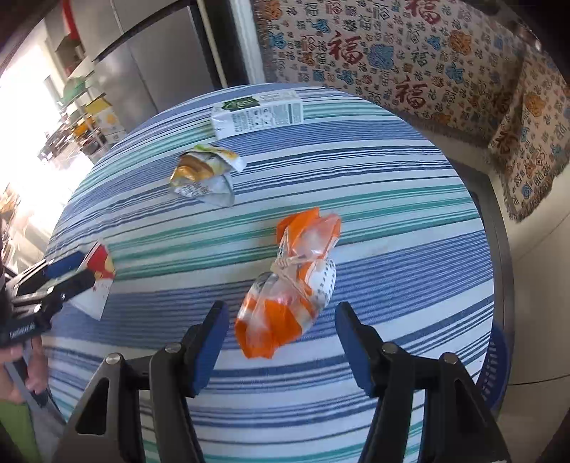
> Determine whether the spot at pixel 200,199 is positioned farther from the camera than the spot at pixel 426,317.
yep
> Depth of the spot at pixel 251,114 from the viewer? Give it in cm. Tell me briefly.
In camera coordinates, the spot at pixel 251,114 has a depth of 23.7cm.
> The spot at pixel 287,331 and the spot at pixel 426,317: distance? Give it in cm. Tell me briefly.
The distance from the spot at pixel 287,331 to the spot at pixel 426,317 is 11.2cm.
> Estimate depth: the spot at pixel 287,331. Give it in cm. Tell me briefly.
Relative to the camera, the spot at pixel 287,331 sits at a depth of 11.2cm.
